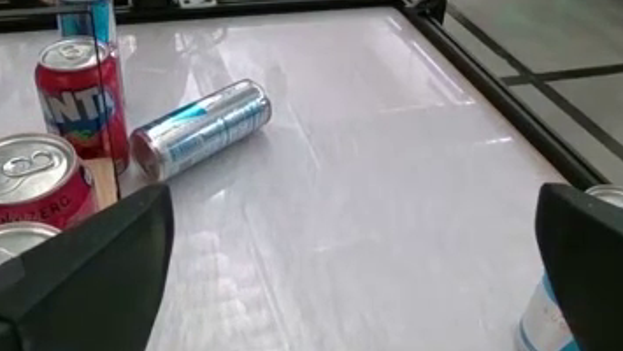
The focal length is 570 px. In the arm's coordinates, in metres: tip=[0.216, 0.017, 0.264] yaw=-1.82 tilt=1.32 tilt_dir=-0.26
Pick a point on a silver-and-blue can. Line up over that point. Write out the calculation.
Silver-and-blue can: at (546, 329)
Going straight down, the gripper lands: below the picture
Offset right in the picture ≈ 0.163 m
Offset up in the picture ≈ 0.153 m
Picture right, in the arm's axes = (cos(yaw), sin(yaw)) = (cos(-1.82), sin(-1.82)) = (-0.247, -0.969)
Picture up, in the arm's axes = (-sin(yaw), cos(yaw)) = (0.969, -0.247)
Move = offset right * picture right + offset up * picture up = 0.163 * (-0.247, -0.969) + 0.153 * (0.969, -0.247) = (0.108, -0.196) m
New position = tip + move = (0.216, 0.017) + (0.108, -0.196) = (0.324, -0.179) m
Length of the move = sqrt(0.108^2 + (-0.196)^2) = 0.224 m
Lined up before moving (within 0.02 m)? 0.224 >= 0.02, so no
